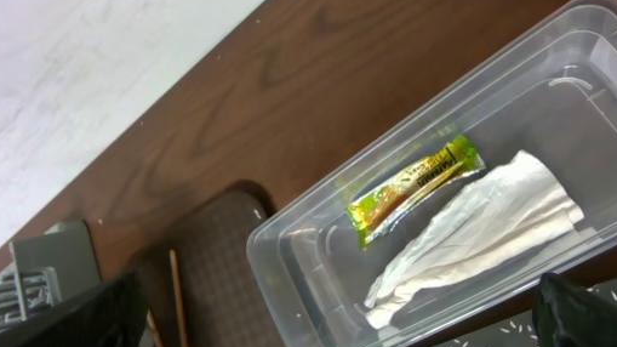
Measured from the camera, the farther of the point at (427, 7) and the point at (524, 97) is the point at (427, 7).
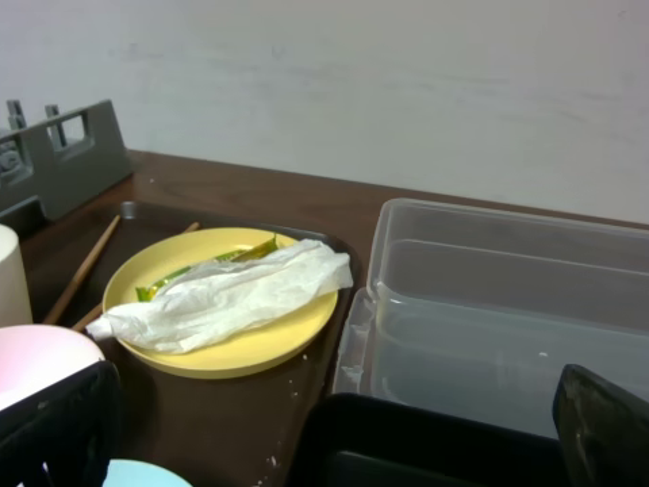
Measured from the camera, the farther of the point at (290, 441) and the point at (406, 115) is the point at (406, 115).
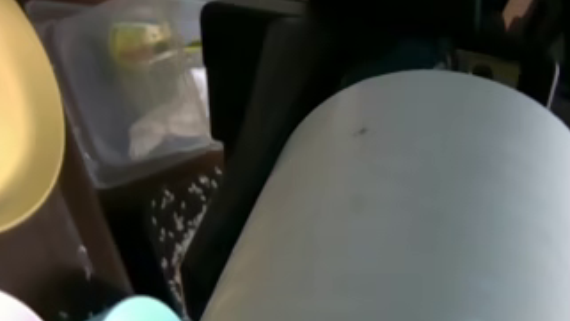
Measured from the camera, the farther of the point at (162, 36) and the point at (196, 151) is the point at (196, 151).
